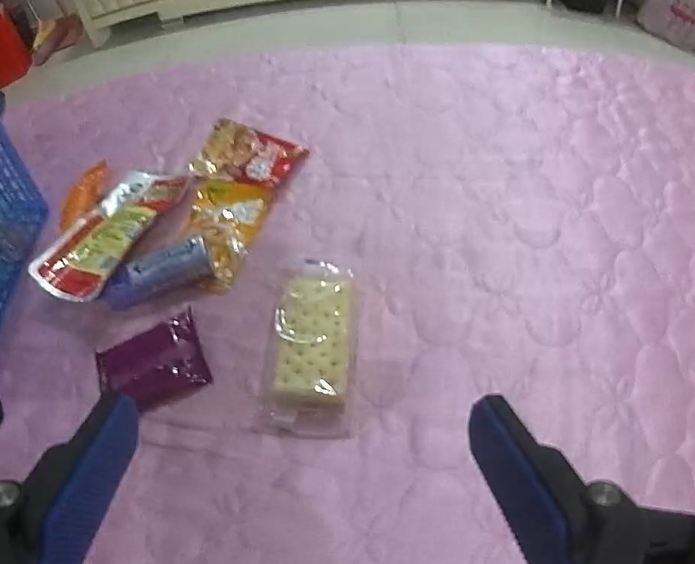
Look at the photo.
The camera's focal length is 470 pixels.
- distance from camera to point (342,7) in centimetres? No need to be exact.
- About 129 centimeters
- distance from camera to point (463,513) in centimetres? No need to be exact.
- About 21 centimeters
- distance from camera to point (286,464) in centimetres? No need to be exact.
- About 23 centimeters
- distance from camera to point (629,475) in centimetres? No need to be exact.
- About 20 centimeters
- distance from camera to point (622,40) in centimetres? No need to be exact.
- About 114 centimeters
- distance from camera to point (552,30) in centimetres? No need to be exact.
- About 117 centimeters
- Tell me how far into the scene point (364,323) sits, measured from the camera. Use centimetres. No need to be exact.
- About 27 centimeters
